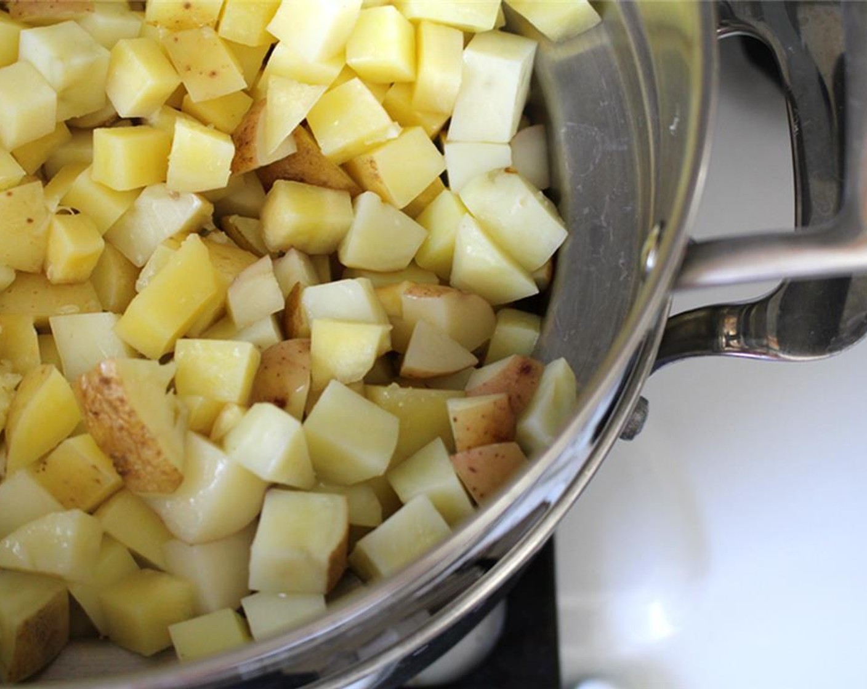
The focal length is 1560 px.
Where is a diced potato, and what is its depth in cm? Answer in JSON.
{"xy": [210, 496], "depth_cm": 34.9}
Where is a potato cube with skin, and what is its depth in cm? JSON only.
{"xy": [164, 303], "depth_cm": 37.1}
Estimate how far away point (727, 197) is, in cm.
44.5
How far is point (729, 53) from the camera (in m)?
0.463
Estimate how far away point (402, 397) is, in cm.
37.1
